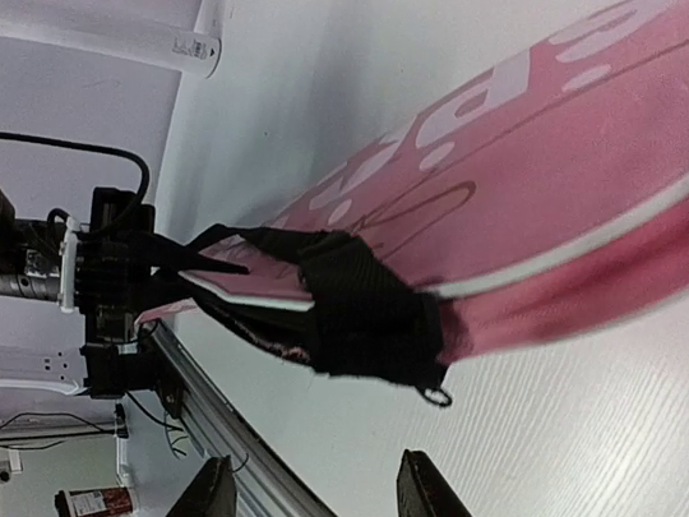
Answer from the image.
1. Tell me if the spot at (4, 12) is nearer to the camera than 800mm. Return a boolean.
true
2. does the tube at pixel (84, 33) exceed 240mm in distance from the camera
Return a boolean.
true
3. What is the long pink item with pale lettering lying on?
A white surface
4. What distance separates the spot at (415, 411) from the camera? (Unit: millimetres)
I'd estimate 324mm.
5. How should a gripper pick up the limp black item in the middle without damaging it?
Pinch it gently and avoid yanking
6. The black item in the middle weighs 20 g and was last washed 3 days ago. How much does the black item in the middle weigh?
The black item weighs 20 g.
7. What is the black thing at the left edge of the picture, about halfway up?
It is a robot arm with a gripper.
